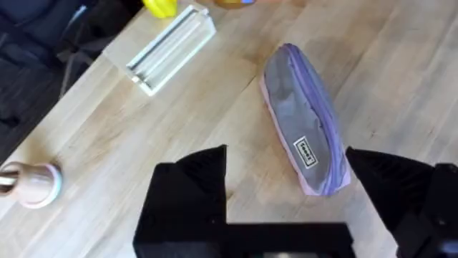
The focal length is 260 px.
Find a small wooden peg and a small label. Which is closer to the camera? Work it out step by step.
Small wooden peg: pixel (32, 182), depth ≈ 42.4 cm
Small label: pixel (306, 152), depth ≈ 35.8 cm
Comparison: 35.8 < 42.4
Closer to the camera: small label
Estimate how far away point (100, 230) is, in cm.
42.2
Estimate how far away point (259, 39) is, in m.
0.47
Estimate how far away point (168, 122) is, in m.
0.46
